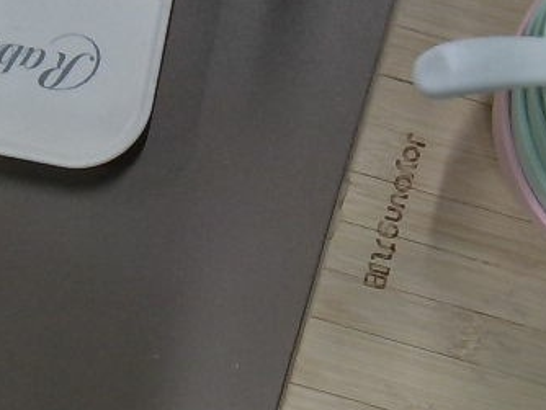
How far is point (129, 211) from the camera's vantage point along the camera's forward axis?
0.347m

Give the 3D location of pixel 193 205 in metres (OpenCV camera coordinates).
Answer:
(-0.037, 0.000, 0.349)

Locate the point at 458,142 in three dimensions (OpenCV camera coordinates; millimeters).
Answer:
(82, -27, 348)

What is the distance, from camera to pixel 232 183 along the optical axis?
1.152ft

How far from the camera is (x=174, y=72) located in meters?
0.354

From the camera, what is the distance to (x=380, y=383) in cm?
33.7

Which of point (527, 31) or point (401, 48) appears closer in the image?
point (527, 31)

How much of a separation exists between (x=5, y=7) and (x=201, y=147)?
113 mm

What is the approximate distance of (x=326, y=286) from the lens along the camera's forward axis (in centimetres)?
33.9

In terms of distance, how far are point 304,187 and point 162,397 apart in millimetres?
118

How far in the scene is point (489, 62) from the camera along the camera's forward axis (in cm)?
23.8

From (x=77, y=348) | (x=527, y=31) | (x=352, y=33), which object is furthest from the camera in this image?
(x=352, y=33)

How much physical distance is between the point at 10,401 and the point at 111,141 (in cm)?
12.9

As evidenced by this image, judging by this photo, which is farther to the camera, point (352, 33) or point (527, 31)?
point (352, 33)

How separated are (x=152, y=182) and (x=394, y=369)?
139 millimetres

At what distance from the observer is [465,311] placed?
342 mm

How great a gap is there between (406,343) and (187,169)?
127 mm

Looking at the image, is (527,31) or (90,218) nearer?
(527,31)

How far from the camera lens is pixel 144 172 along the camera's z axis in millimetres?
349

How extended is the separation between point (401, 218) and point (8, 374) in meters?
0.193

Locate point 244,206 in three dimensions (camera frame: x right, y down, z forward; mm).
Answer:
(-13, 1, 351)

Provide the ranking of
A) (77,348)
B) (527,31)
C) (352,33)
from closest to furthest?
1. (527,31)
2. (77,348)
3. (352,33)

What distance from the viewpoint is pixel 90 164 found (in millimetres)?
345
